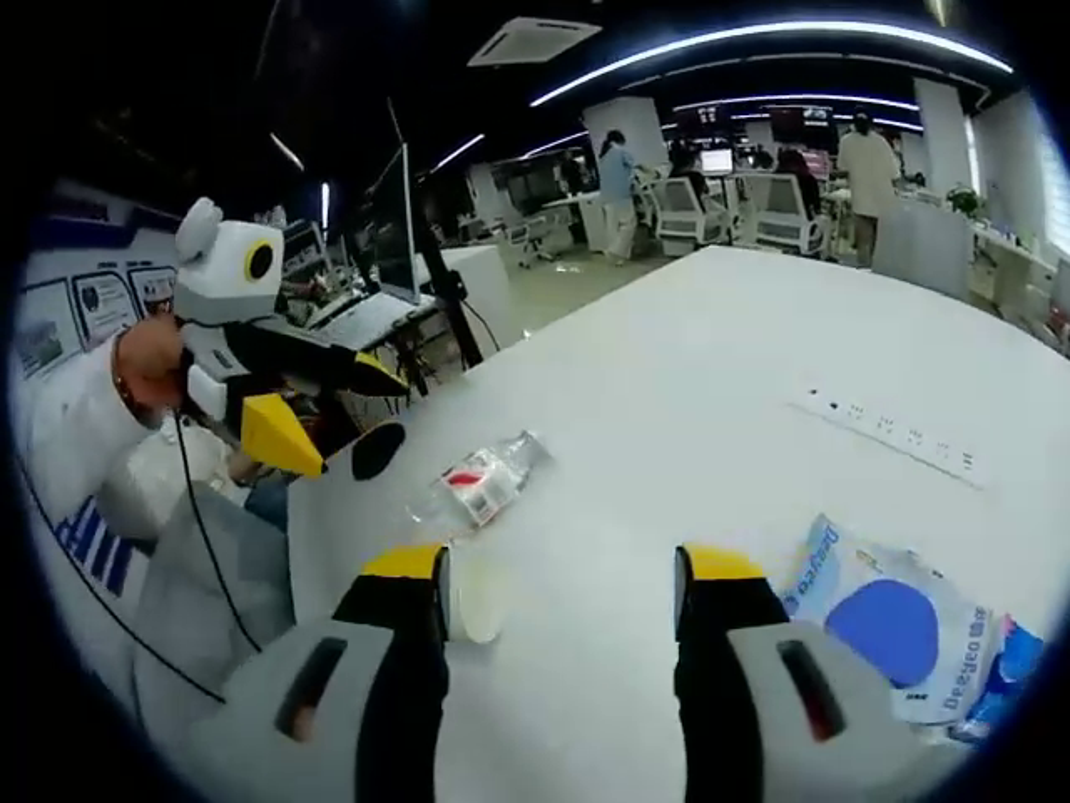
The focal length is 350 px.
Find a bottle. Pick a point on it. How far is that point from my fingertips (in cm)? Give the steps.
Where the fingertips would meet: pixel (583, 533), depth ~ 12.8 cm
Bottle: pixel (480, 484), depth ~ 29.4 cm
Ahead = object depth - fingertip depth = 29.4 - 12.8 = 16.6 cm
Right of the fingertips ~ -7.5 cm
Down from the fingertips ~ 2.7 cm
Distance = sqrt(ahead**2 + right**2 + down**2) = sqrt(16.6**2 + (-7.5)**2 + 2.7**2) = 18.4 cm
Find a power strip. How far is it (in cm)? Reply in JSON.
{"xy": [838, 409], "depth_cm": 29.9}
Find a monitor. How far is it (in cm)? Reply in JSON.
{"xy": [392, 196], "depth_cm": 46.5}
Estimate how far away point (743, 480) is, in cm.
27.7
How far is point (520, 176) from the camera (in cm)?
482.0
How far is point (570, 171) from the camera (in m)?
4.755
